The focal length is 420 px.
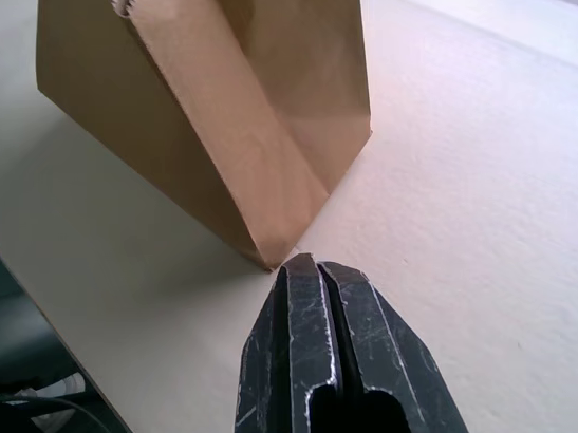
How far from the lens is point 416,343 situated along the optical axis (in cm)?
6.7

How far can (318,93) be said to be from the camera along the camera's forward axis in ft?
0.56

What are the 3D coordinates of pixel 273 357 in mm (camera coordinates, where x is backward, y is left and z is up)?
(-64, 2, -22)

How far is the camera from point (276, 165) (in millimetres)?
163

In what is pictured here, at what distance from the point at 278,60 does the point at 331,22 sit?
27 mm

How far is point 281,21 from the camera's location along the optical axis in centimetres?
14.1

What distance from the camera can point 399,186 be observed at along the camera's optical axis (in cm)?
21.3

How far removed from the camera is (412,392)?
5.9 cm

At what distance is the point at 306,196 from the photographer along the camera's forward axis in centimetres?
19.0

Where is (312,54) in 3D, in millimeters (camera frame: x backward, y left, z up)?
(-157, -9, 61)

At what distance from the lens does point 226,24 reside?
0.13 meters

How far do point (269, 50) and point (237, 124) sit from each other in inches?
1.12

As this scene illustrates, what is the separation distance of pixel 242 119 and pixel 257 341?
0.09 metres

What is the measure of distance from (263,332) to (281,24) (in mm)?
111

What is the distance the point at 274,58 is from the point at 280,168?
0.135ft

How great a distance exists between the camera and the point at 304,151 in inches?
7.02

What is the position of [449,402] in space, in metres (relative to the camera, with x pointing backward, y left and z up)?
(-0.059, -0.023, -0.027)
